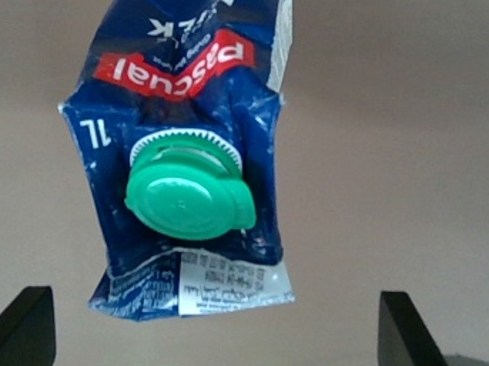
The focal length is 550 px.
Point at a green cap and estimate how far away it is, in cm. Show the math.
Pixel: (187, 192)
Edge pixels: (129, 185), (245, 185)
Size in the image = 245 - 129 = 116 px
Real size ~ 3.0 cm
Distance from the camera = focal length * real size / size in the image = 550 * 3.0 / 116 = 14.2 cm
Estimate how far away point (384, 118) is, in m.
0.36
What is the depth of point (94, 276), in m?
0.45
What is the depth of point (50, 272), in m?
0.44
